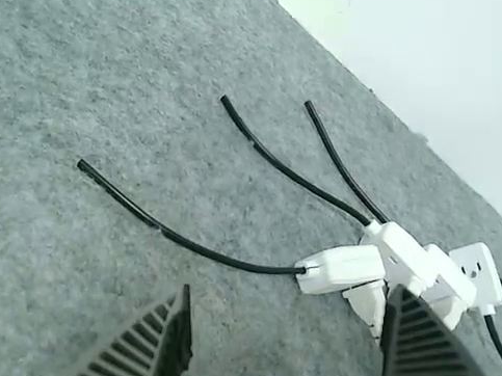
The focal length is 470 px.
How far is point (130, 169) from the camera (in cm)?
23.1
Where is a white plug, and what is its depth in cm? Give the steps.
Position in the image: (336, 269)
Edge pixels: (334, 248), (344, 289)
Apparent size = √((344 - 334)² + (289 - 248)²) = 42 px
Physical size ≈ 2.4 cm
Distance from the camera = focal length · physical size / apparent size = 470 · 2.4 / 42 = 26.9 cm
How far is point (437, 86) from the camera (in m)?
0.44
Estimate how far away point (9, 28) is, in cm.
22.3
